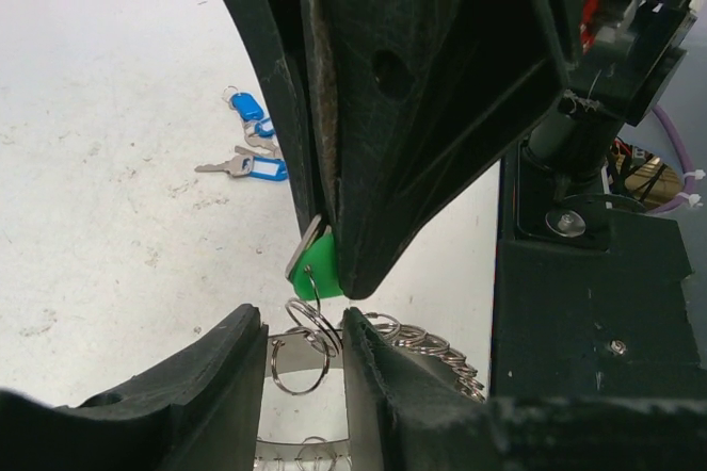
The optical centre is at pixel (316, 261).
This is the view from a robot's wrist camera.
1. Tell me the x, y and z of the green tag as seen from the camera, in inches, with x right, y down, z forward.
(0.0, 0.0, 4.9)
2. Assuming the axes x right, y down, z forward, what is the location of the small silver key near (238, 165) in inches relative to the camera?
(-2.7, -3.3, 16.1)
